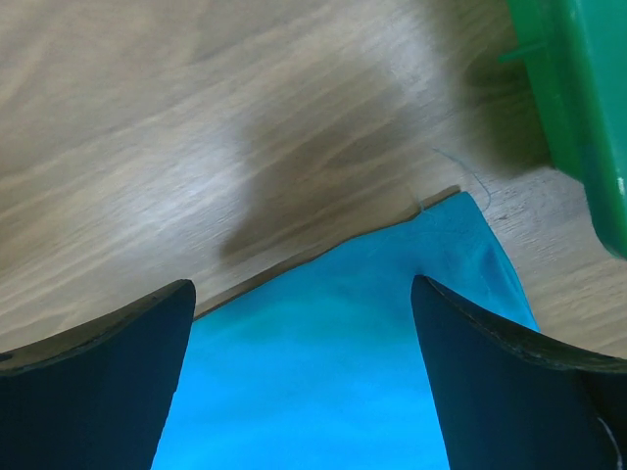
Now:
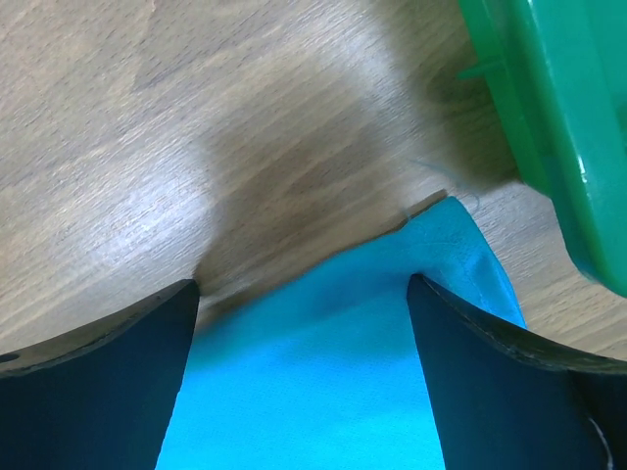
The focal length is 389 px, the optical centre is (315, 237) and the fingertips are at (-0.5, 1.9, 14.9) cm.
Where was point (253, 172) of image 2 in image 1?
[294, 145]
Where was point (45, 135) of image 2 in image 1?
[108, 102]
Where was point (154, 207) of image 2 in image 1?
[201, 173]
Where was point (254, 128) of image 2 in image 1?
[298, 103]
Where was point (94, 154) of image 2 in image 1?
[150, 121]
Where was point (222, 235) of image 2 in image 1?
[262, 203]
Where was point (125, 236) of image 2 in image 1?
[173, 200]
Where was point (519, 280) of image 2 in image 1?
[544, 264]
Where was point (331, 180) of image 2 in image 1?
[368, 156]
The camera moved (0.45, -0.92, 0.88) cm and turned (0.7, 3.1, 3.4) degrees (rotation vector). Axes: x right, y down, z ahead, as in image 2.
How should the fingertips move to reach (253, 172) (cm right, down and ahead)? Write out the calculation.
Same point in image 1: (294, 145)
Lens distortion: small
With the camera's turn undone = (294, 145) rotated by (-0.7, -3.1, -3.4) degrees = (268, 152)
Disparity in y = 152 - 172 = -20 px
Pixels from centre = 152 - 237 = -85 px
Depth = (focal length * move down - pixels from centre * move ahead) / disparity = (389 * (-0.92) - (-85) * 0.88) / (-20) = (-357.88 - (-74.8)) / (-20) = -283.08 / (-20) = 14.2 cm
Right of the camera = (x - centre x) * depth / focal length = (253 - 315) * 14.2 / 389 = -2.3 cm
Down from the camera = (y - centre y) * depth / focal length = (172 - 237) * 14.2 / 389 = -2.4 cm
From the fingertips = (right, down, depth) - fingertips = (-2.3, -2.4, 14.2) - (-0.5, 1.9, 14.9) = (-1.8, -4.3, -0.7) cm
Between the fingers? no
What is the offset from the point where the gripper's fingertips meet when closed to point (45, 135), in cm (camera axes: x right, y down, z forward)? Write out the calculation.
Same point in image 1: (108, 102)
Lens distortion: small
With the camera's turn undone = (108, 102) rotated by (-0.7, -3.1, -3.4) degrees = (73, 117)
Disparity in x = 73 - 45 = 28 px
Pixels from centre = 73 - 315 = -242 px
Depth = (focal length * move right - pixels from centre * move ahead) / disparity = (389 * 0.45 - (-242) * 0.88) / 28 = (175.05 - (-212.96)) / 28 = 388.01 / 28 = 13.9 cm
Right of the camera ~ -9.8 cm
Down from the camera ~ -3.7 cm
From the fingertips = (right, down, depth) - fingertips = (-9.8, -3.7, 13.9) - (-0.5, 1.9, 14.9) = (-9.3, -5.6, -1.0) cm
Between the fingers? no
